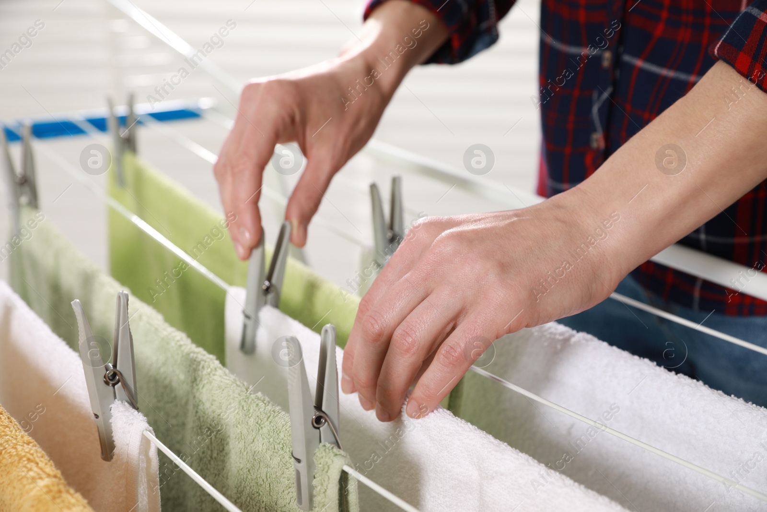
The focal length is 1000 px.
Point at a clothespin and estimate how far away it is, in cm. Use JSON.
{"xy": [107, 374], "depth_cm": 45.1}
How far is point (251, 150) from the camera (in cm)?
57.7
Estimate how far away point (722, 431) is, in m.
0.445
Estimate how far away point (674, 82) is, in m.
0.646
